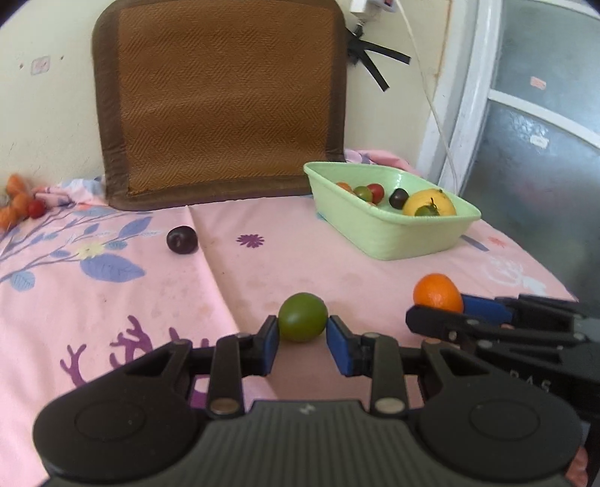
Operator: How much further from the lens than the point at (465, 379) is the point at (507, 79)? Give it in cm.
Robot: The point at (507, 79) is 30.1 cm farther back.
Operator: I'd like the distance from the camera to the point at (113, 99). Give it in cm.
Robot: Somewhere near 26.7 cm.
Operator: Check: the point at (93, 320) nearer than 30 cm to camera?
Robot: Yes
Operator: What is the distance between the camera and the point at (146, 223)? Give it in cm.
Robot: It's about 26.2 cm away.
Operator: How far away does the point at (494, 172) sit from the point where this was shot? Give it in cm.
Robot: Looks like 46.4 cm.
